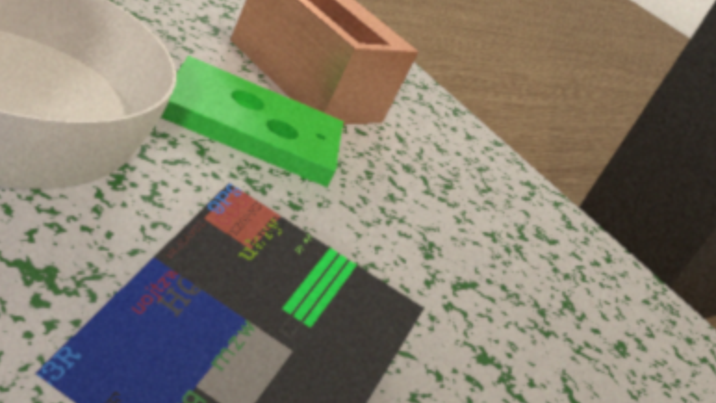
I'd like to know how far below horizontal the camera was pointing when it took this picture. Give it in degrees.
28
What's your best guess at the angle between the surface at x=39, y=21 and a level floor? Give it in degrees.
76
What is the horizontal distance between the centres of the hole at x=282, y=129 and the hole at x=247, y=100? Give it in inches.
1.0
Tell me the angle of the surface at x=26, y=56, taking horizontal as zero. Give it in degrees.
0
